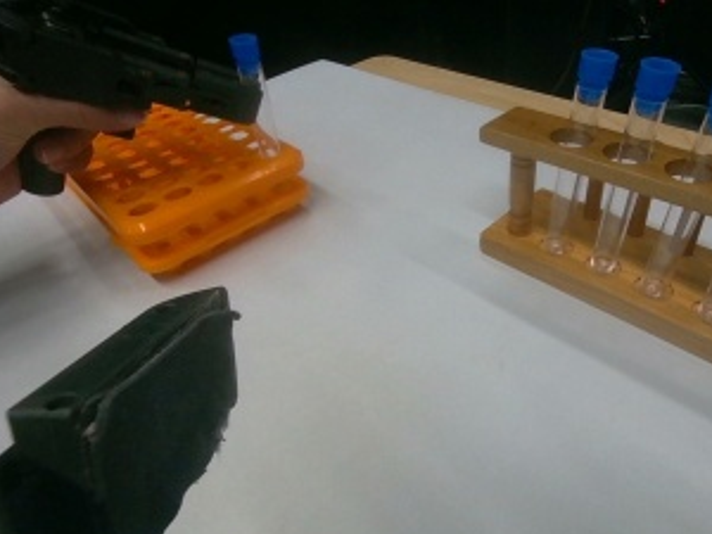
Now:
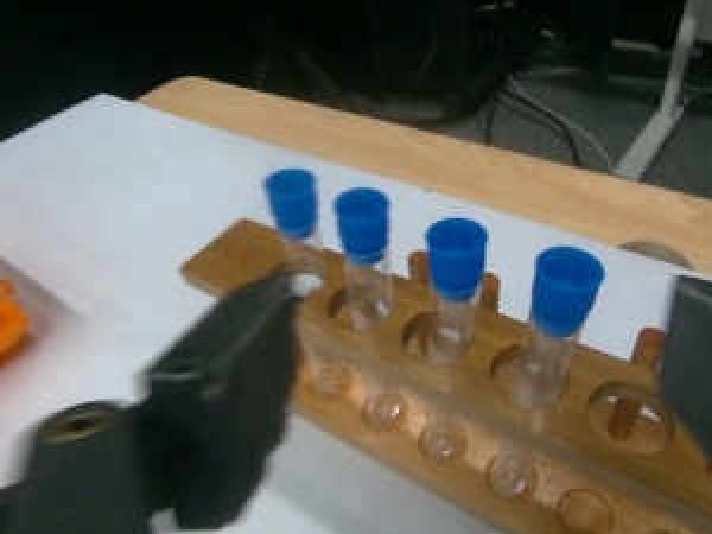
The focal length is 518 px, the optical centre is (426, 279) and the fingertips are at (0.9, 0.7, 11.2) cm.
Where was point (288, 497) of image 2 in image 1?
[523, 317]
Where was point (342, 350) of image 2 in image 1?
[611, 177]
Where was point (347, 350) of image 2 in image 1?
[615, 177]
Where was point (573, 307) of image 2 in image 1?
out of view
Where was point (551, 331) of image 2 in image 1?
out of view
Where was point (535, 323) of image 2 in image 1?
out of view
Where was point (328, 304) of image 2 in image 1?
[601, 151]
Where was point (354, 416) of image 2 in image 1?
[578, 265]
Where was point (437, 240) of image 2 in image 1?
out of view
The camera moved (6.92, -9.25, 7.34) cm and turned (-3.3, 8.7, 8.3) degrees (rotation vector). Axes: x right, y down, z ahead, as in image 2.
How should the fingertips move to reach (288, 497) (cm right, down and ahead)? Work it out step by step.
Match in image 1: (523, 317)
Lens distortion: small
Without the rotation = (523, 317) rotated by (3.3, -8.7, -8.3) degrees = (446, 278)
Parallax in y = 278 - 497 = -219 px
Pixels from centre = 278 - 279 = -1 px
Depth = (focal length × move down - pixels from centre × move ahead) / parallax = (518 × (-9.25) - (-1) × 7.34) / (-219) = (-4791.5 - (-7.34)) / (-219) = -4784.16 / (-219) = 21.8 cm
Right of the camera = (x - centre x) × depth / focal length = (288 - 426) × 21.8 / 518 = -5.8 cm
Down from the camera = (y - centre y) × depth / focal length = (497 - 279) × 21.8 / 518 = 9.2 cm
From the fingertips = (right, down, depth) - fingertips = (-5.8, 9.2, 21.8) - (0.9, 0.7, 11.2) = (-6.7, 8.5, 10.6) cm
Between the fingers? no
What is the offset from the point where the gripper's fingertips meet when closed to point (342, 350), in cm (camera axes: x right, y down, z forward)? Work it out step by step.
Match in image 1: (611, 177)
Lens distortion: small
Without the rotation = (611, 177) rotated by (3.3, -8.7, -8.3) degrees = (510, 131)
Parallax in y = 131 - 350 = -219 px
Pixels from centre = 131 - 279 = -148 px
Depth = (focal length × move down - pixels from centre × move ahead) / parallax = (518 × (-9.25) - (-148) × 7.34) / (-219) = (-4791.5 - (-1086.32)) / (-219) = -3705.18 / (-219) = 16.9 cm
Right of the camera = (x - centre x) × depth / focal length = (342 - 426) × 16.9 / 518 = -2.7 cm
Down from the camera = (y - centre y) × depth / focal length = (350 - 279) × 16.9 / 518 = 2.3 cm
From the fingertips = (right, down, depth) - fingertips = (-2.7, 2.3, 16.9) - (0.9, 0.7, 11.2) = (-3.6, 1.6, 5.7) cm
Between the fingers? no
